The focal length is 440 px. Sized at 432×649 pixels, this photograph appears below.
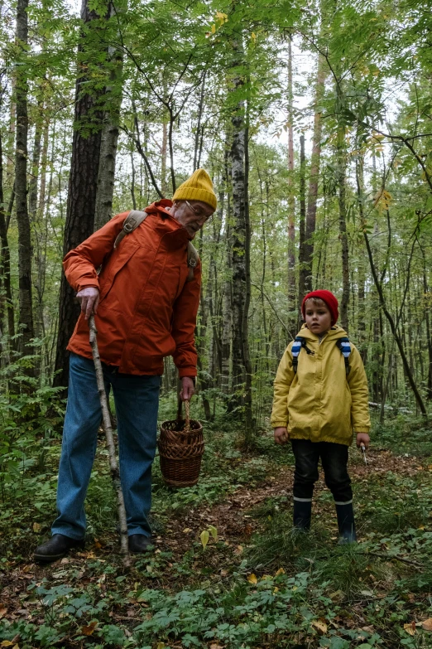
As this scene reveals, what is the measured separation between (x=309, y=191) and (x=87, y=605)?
1190 centimetres

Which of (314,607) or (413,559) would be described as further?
(413,559)

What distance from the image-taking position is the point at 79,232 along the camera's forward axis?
6258 millimetres

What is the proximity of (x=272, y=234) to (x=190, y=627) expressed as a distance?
1947 centimetres

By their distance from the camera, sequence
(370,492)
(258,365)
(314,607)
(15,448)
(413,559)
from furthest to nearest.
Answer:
(258,365) → (370,492) → (15,448) → (413,559) → (314,607)

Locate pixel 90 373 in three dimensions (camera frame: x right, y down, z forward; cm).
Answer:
(-88, 34, 308)

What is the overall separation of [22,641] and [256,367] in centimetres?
1615

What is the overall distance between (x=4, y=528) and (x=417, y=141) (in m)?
8.65

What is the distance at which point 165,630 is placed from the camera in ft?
7.06

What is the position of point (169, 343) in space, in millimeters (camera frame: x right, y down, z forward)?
(-355, 144, 3328)

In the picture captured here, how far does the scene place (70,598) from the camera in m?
2.40

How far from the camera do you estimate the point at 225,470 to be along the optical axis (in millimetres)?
5633

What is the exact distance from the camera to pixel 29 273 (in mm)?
7043

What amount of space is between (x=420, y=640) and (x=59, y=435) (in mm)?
4867

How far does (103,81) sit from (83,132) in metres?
0.78

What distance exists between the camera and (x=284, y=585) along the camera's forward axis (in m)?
2.59

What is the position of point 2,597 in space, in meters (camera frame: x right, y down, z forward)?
(-1.21, 1.54, 2.48)

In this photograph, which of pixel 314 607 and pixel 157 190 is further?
pixel 157 190

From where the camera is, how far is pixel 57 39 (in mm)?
9508

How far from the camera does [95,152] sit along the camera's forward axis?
6371 millimetres

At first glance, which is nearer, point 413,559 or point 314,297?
point 413,559

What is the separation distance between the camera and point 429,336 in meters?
15.2

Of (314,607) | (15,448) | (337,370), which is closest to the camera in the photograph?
(314,607)
